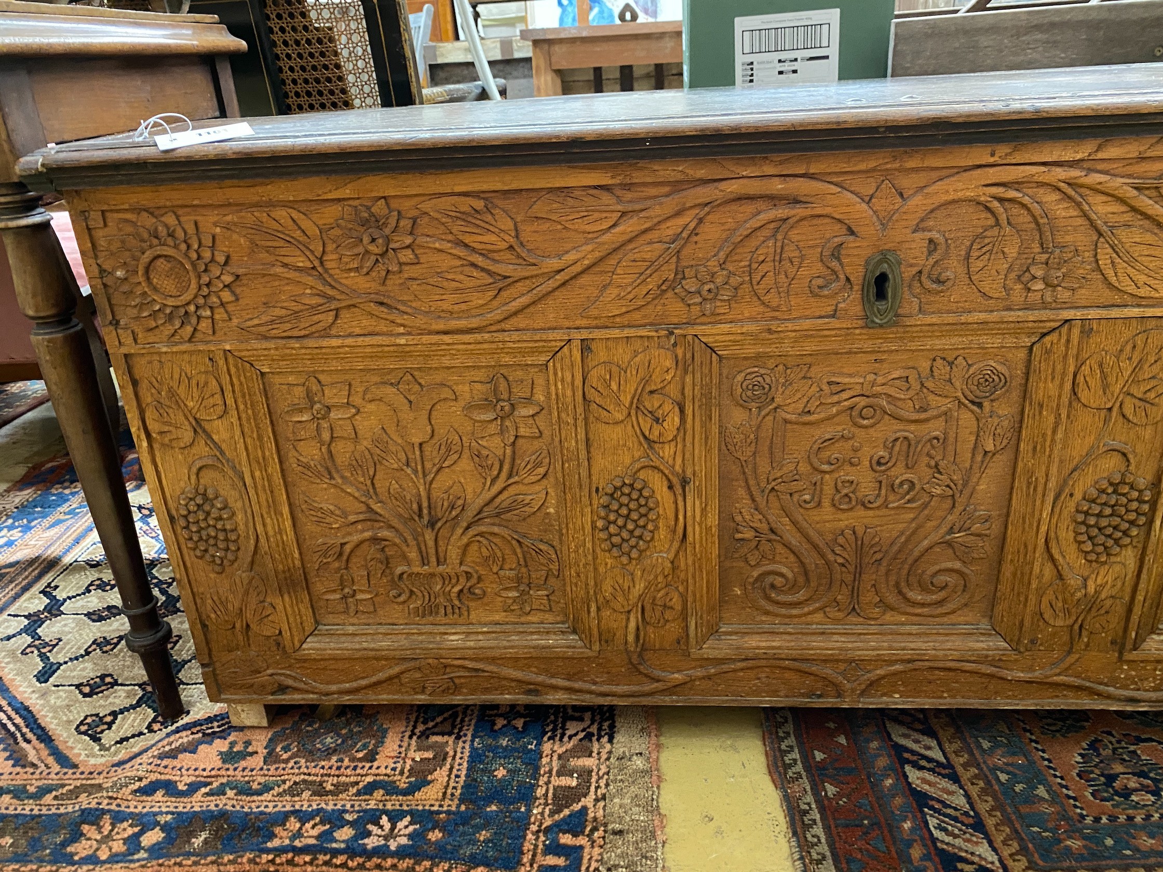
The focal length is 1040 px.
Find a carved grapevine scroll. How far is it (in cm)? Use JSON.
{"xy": [635, 491], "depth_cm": 99.9}
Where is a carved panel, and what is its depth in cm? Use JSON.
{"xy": [421, 484], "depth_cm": 101.1}
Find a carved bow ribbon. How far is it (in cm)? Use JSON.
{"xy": [871, 385], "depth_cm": 94.2}
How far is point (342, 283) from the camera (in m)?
0.939
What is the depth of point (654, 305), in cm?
93.3
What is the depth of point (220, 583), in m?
1.055
